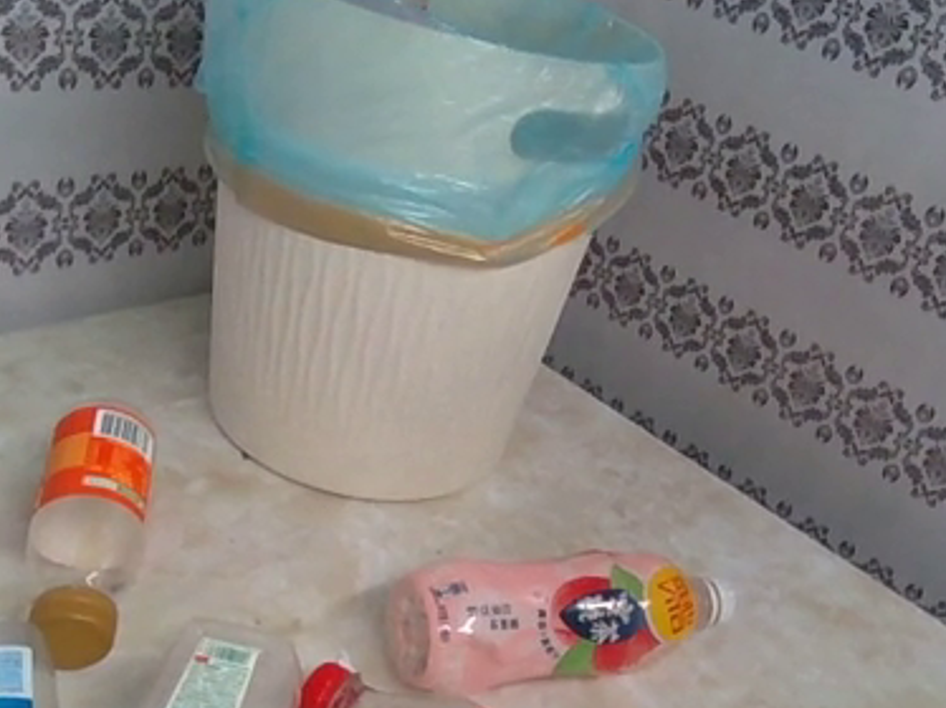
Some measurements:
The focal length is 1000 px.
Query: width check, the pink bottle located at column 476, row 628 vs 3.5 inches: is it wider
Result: No.
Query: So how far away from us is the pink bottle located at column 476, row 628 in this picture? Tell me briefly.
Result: Close to 20 inches.
